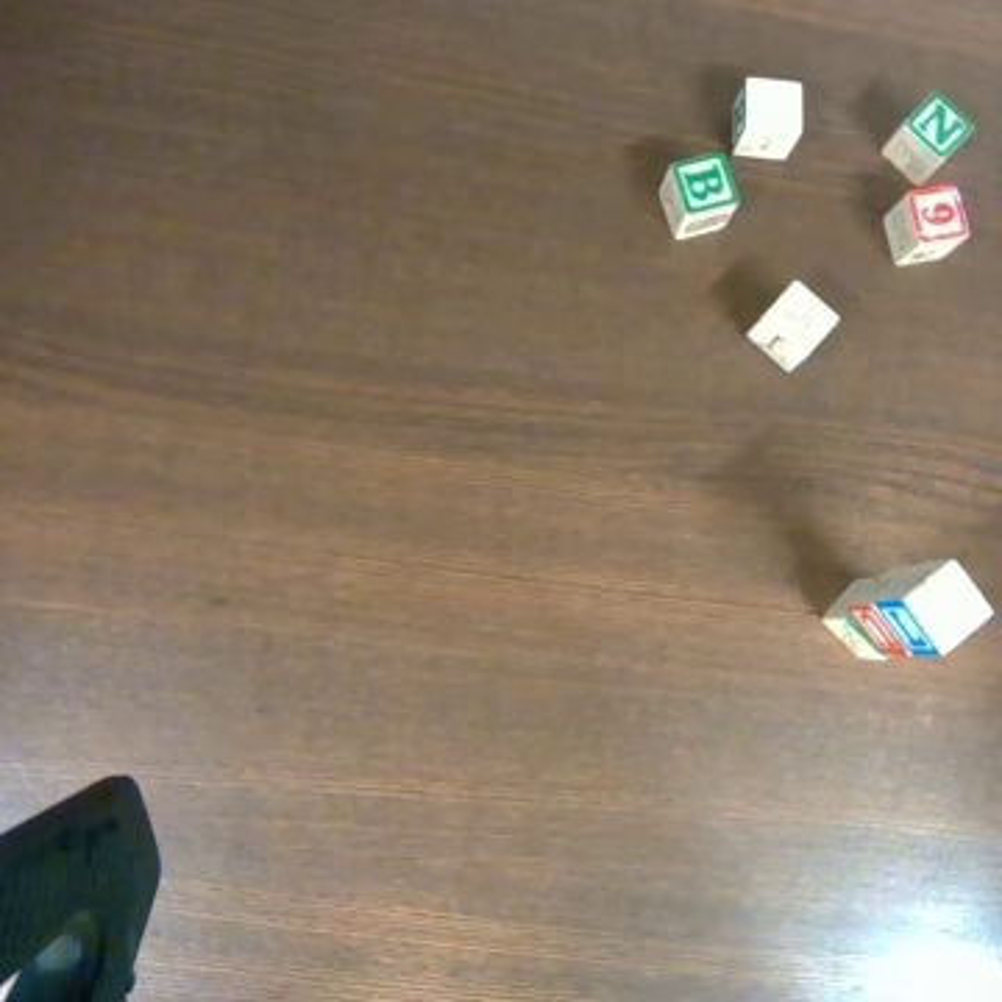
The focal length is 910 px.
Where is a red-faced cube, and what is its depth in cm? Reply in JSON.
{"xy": [925, 221], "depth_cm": 47.6}
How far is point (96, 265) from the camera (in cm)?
44.7
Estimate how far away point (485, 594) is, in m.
0.450
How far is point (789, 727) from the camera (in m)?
0.460
